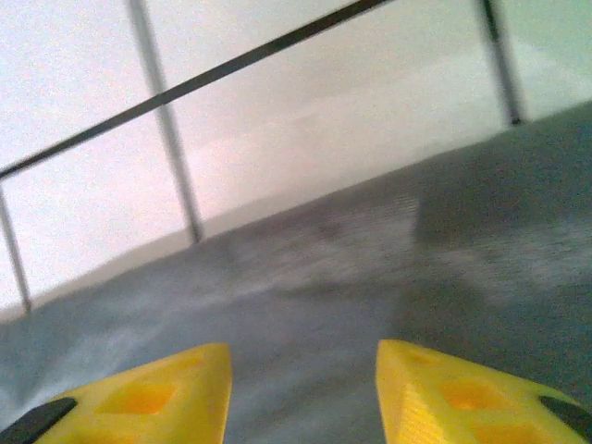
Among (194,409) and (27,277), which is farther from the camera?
(27,277)

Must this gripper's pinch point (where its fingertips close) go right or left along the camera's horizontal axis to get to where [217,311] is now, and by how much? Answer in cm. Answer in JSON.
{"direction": "left", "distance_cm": 2.9}

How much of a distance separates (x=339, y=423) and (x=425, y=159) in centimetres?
8.4

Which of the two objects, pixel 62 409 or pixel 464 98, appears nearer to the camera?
pixel 62 409

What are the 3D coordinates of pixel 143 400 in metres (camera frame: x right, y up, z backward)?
(-0.030, -0.035, -0.072)

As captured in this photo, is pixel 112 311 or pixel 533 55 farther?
pixel 112 311

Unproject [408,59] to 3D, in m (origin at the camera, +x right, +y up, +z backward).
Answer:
(0.030, 0.044, -0.096)

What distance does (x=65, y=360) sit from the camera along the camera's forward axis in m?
0.151

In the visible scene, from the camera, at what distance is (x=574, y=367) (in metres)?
0.089

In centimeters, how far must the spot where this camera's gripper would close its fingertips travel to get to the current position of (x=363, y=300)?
2.6

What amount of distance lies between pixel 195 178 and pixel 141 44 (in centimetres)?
5.1

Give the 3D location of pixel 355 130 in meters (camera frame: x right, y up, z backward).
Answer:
(0.017, 0.027, -0.103)

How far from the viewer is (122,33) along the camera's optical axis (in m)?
0.128

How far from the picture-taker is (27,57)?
0.481 feet

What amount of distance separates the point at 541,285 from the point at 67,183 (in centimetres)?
16.7

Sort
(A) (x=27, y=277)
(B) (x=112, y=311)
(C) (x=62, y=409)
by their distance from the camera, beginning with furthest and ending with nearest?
(A) (x=27, y=277), (B) (x=112, y=311), (C) (x=62, y=409)

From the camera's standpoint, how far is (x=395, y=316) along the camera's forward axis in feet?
0.343

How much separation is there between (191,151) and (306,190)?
0.141 ft

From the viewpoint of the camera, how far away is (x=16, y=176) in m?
0.157

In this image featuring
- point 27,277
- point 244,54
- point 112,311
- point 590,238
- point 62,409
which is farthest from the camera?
point 27,277

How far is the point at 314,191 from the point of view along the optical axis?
0.358ft

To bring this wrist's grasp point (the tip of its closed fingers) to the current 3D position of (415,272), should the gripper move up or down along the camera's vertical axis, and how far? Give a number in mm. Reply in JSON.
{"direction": "up", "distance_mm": 22}

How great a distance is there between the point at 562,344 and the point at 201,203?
0.363 ft

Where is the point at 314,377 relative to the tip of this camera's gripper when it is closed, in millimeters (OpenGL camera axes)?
(4, -14, -23)

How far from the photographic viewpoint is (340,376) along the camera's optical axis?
0.113 metres

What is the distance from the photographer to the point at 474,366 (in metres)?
0.074

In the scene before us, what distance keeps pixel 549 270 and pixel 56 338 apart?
17.8cm
